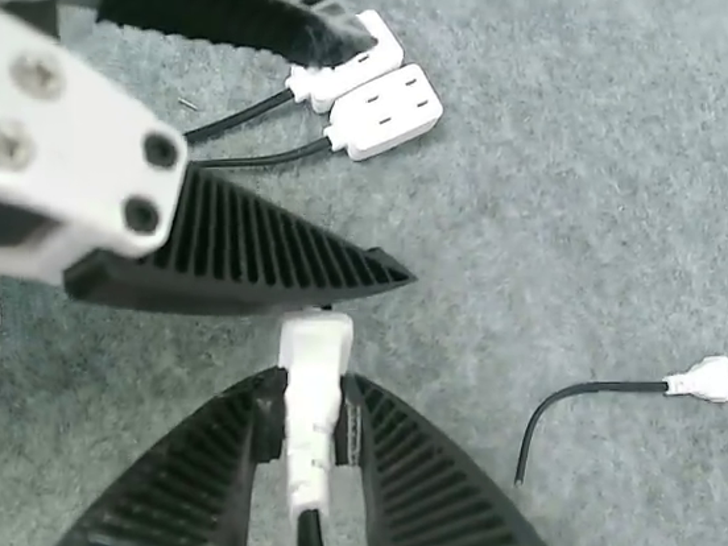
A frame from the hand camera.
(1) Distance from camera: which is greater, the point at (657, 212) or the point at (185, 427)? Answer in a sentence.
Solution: Between the point at (657, 212) and the point at (185, 427), the greater distance from the camera belongs to the point at (657, 212).
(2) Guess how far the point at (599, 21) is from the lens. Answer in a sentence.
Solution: In this image, the depth of the point at (599, 21) is roughly 36 centimetres.
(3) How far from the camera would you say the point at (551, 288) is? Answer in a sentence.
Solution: The camera sees the point at (551, 288) at a depth of 31 centimetres.
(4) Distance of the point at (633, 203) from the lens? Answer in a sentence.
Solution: In camera coordinates, the point at (633, 203) has a depth of 34 centimetres.
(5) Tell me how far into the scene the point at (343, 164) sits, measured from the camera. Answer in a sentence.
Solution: The depth at the point at (343, 164) is 30 centimetres.
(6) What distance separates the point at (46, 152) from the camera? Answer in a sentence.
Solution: Relative to the camera, the point at (46, 152) sits at a depth of 7 centimetres.
